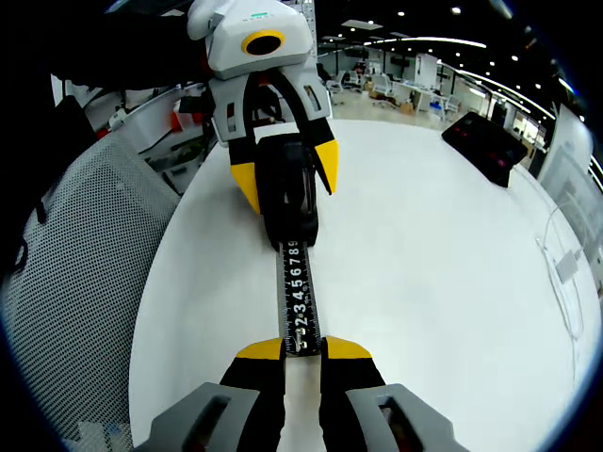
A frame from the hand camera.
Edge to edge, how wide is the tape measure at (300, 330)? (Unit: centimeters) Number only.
2.4
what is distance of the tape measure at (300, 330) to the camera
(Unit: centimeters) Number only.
11.9
